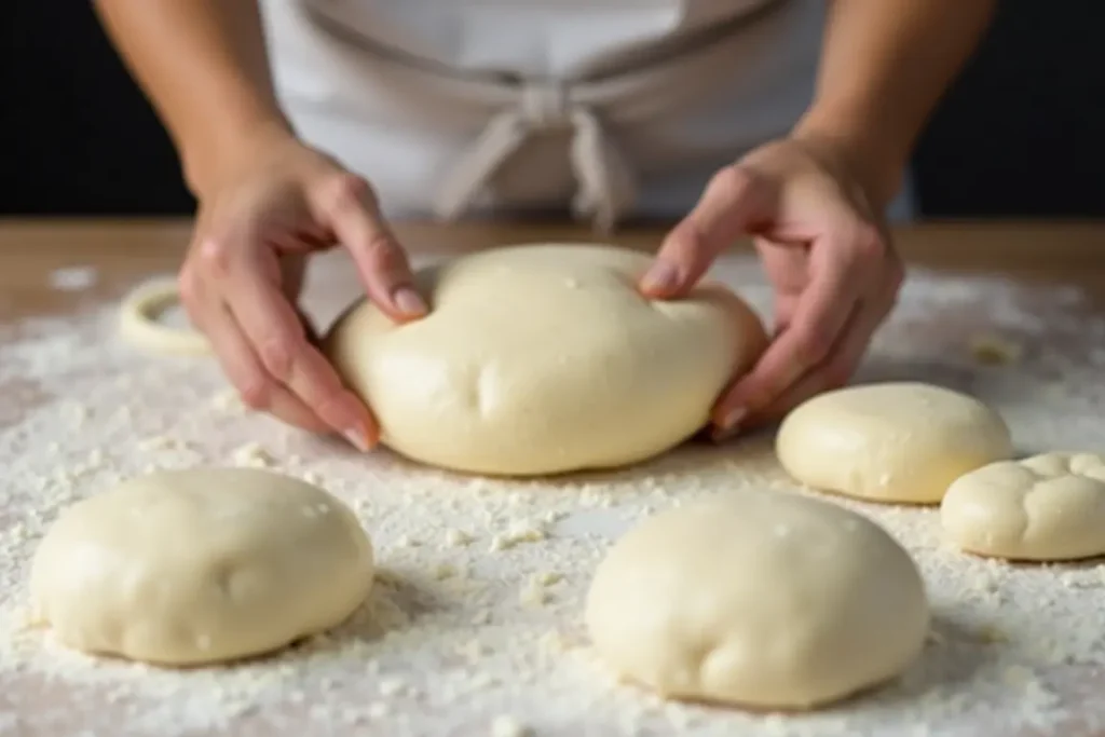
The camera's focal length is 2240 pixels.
the dough ball at x=545, y=360 actual length:
0.23 m.
